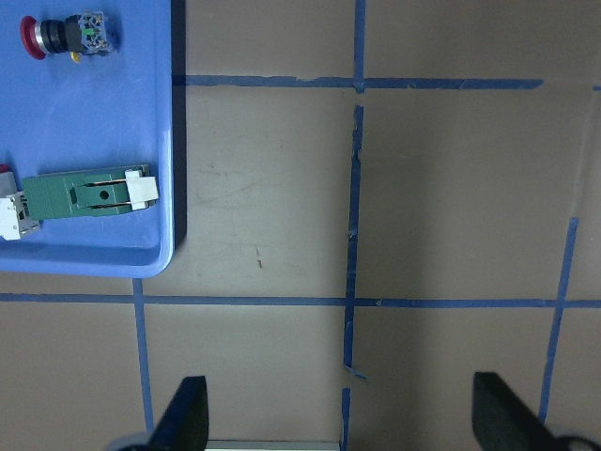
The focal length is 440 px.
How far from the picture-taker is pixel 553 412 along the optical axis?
0.532 metres

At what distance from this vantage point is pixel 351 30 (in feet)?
1.394

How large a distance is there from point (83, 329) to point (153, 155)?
22.4 cm

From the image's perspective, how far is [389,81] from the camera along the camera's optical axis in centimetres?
43.7

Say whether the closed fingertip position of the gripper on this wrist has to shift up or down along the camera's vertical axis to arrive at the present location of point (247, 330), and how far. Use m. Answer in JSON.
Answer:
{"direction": "down", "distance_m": 0.062}

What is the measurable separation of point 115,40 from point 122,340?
0.327 m

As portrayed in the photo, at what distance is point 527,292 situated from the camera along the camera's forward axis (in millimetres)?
493

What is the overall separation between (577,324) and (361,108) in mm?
354

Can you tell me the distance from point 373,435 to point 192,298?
11.09 inches

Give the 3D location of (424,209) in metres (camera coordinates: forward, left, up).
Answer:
(0.469, -0.131, 0.020)

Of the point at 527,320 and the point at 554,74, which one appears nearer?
the point at 554,74

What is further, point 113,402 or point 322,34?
point 113,402

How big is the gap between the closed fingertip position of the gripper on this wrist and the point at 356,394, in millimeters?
397

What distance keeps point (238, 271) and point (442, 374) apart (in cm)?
27.2

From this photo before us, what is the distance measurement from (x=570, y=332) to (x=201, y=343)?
43.0 centimetres

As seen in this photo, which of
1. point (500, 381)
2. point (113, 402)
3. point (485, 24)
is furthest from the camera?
point (113, 402)

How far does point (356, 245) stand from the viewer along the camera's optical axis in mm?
479

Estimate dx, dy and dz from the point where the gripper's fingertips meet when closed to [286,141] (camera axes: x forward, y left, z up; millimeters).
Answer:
(291, 29, 146)

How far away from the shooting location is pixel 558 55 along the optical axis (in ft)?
1.411

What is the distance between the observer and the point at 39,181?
43.3 cm

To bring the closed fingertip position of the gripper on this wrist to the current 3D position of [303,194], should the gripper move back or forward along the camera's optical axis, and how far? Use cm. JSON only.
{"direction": "forward", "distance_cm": 30.6}

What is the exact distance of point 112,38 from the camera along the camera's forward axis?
16.52 inches

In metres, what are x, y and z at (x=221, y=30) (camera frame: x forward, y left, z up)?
(0.425, 0.080, 0.192)

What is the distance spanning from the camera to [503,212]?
1.542ft

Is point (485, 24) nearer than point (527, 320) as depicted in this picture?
Yes

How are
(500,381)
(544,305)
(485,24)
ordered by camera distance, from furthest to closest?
(544,305) > (485,24) > (500,381)

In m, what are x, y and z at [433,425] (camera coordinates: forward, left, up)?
(0.537, -0.161, -0.244)
